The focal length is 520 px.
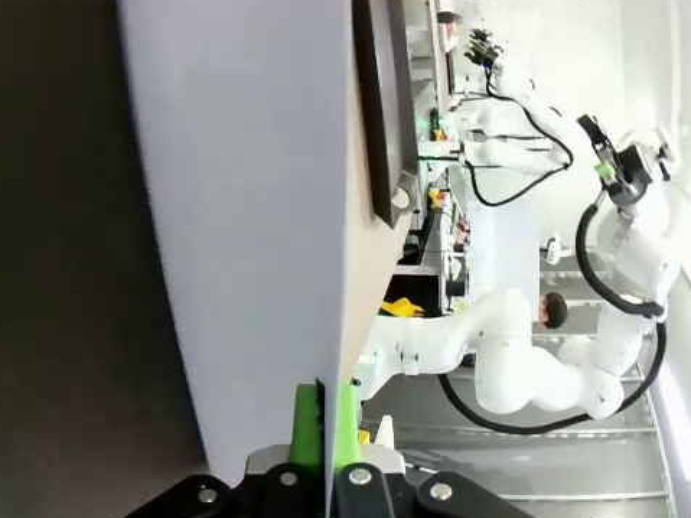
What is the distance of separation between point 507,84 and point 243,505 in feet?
8.195

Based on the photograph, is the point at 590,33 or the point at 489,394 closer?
the point at 489,394

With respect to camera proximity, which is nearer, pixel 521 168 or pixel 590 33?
pixel 521 168

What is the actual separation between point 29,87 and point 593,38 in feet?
18.519

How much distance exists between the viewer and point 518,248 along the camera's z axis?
2503 mm

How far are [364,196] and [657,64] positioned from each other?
14.842 ft

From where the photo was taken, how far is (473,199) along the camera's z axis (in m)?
2.595

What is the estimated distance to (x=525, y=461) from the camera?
3861mm

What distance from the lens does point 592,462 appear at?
12.089 feet

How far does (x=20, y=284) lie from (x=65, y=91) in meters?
0.081

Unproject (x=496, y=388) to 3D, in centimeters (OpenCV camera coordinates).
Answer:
(30.0, 25.5, 97.8)

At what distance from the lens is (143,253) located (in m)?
0.242

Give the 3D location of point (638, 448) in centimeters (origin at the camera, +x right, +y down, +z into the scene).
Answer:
(244.7, 155.6, 365.6)

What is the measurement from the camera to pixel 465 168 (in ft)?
8.540

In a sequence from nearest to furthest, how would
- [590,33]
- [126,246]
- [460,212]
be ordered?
[126,246] < [460,212] < [590,33]

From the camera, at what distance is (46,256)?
18.0 cm

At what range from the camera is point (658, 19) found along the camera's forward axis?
368.3 cm

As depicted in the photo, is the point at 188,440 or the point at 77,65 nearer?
the point at 77,65

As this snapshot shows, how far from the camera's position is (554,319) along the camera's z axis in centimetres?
317.9

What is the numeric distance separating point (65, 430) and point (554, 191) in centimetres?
497.2

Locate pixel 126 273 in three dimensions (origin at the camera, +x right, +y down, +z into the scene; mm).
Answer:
(-102, 7, 229)

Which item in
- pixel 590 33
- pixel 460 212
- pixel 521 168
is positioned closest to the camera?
pixel 521 168

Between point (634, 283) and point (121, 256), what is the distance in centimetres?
93.4
